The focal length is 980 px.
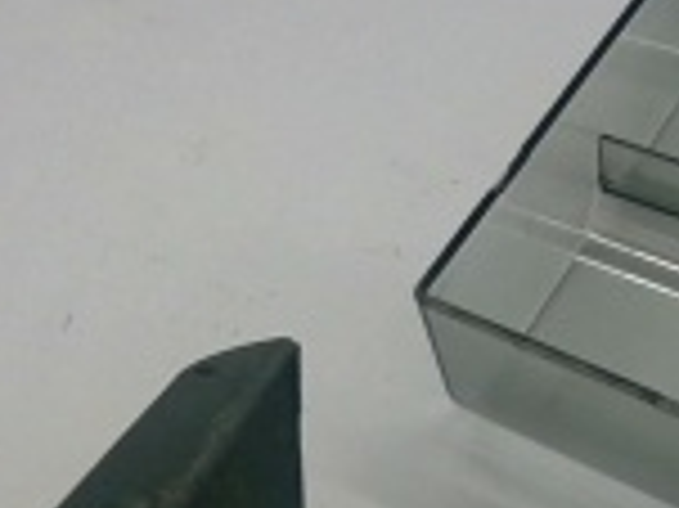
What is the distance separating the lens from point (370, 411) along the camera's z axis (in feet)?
0.640

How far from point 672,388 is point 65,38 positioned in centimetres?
20.0

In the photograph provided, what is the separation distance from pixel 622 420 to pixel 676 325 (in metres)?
0.050

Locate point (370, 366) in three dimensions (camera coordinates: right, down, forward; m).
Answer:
(0.007, 0.023, 0.202)

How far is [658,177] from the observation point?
194 mm

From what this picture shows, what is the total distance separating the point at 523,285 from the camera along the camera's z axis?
0.613 ft

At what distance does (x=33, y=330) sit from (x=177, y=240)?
0.037 m

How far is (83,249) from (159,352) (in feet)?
0.127

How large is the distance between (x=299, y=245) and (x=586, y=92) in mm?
78

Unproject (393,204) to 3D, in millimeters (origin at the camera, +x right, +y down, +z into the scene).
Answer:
(13, -11, 229)

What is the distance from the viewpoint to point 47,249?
0.244 m

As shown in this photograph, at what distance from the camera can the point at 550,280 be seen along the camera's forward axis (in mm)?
199

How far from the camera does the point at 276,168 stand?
0.245 m

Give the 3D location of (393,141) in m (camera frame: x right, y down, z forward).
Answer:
(0.014, -0.027, 0.243)

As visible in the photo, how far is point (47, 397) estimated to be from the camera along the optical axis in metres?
0.216

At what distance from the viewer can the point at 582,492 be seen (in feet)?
0.568

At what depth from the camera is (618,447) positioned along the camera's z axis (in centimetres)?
15.6
